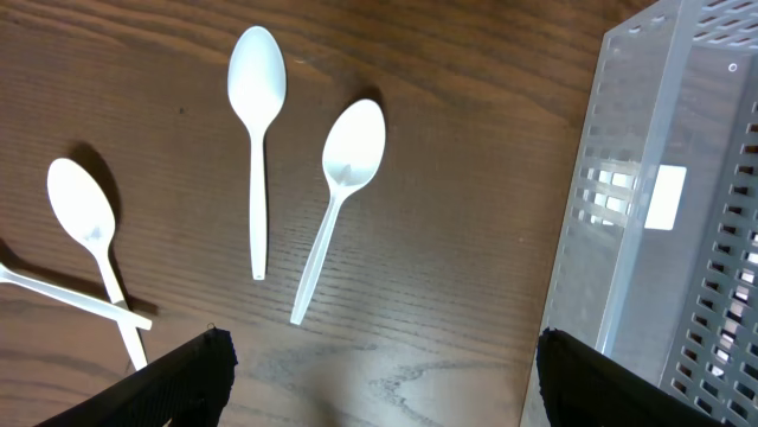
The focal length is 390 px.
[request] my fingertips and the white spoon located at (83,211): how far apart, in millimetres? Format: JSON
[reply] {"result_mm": 259}
